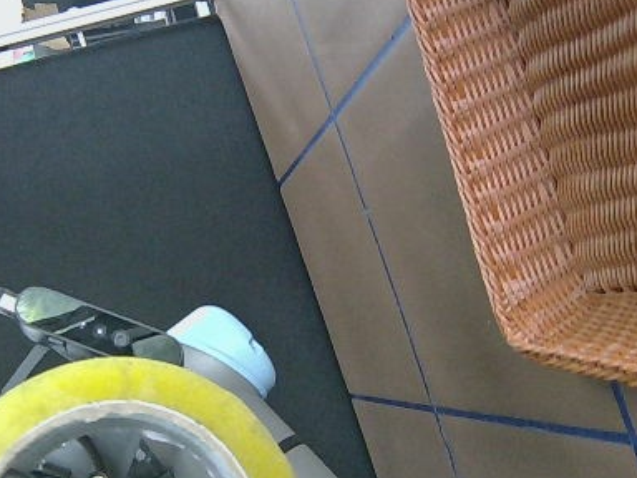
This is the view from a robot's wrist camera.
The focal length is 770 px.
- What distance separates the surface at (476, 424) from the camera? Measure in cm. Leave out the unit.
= 87.6
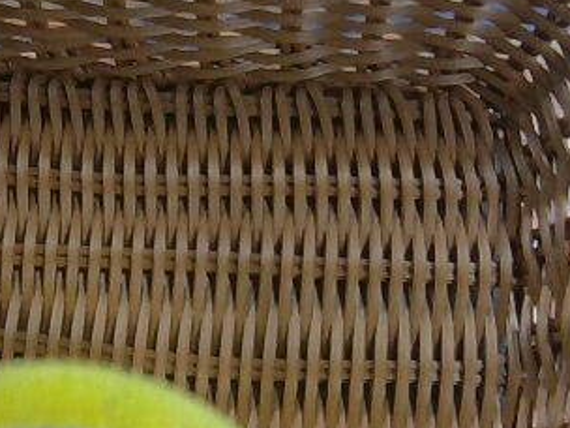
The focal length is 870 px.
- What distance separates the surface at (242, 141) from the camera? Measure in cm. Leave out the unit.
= 22.6
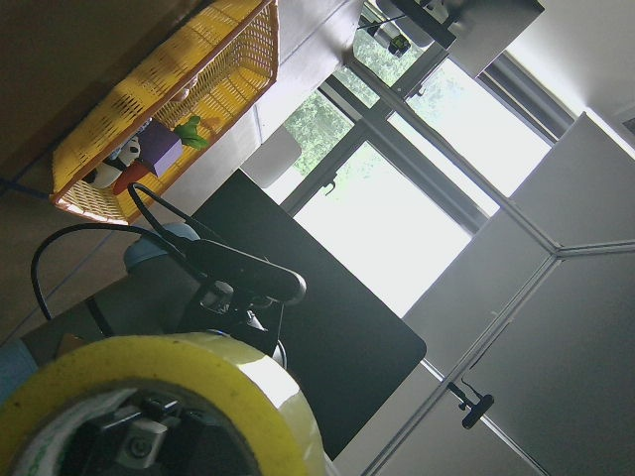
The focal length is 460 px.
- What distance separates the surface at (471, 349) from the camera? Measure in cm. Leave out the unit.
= 142.3
